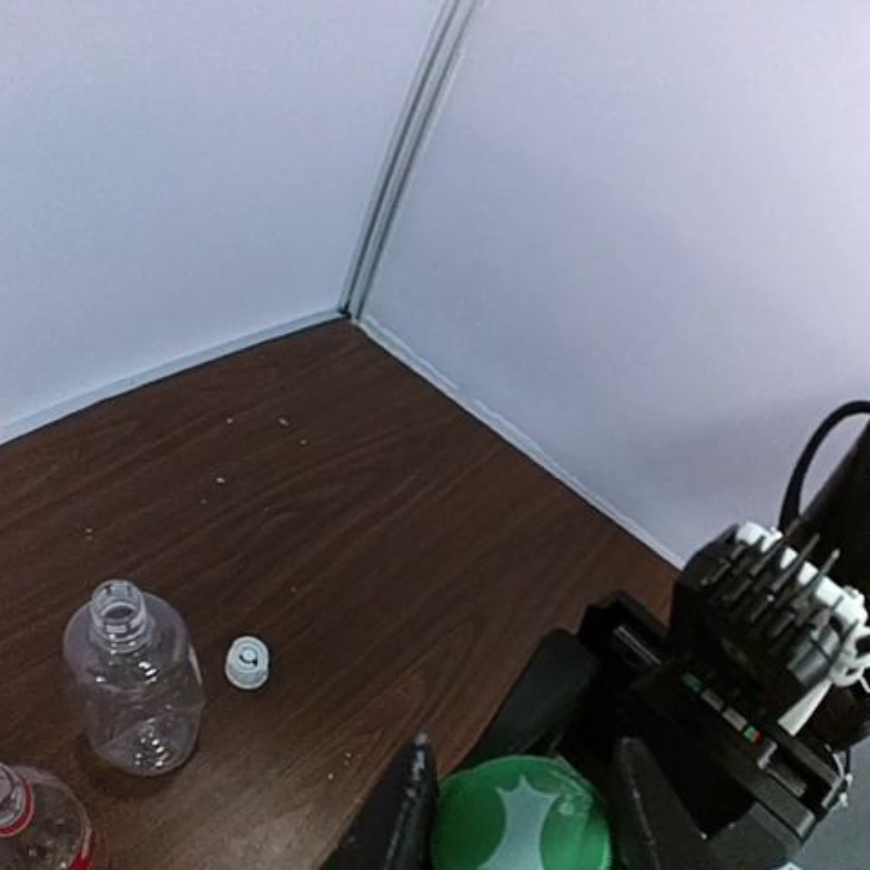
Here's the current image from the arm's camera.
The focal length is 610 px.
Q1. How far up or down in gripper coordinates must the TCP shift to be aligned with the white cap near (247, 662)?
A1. 21.2 centimetres down

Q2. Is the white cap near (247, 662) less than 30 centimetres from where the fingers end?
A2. No

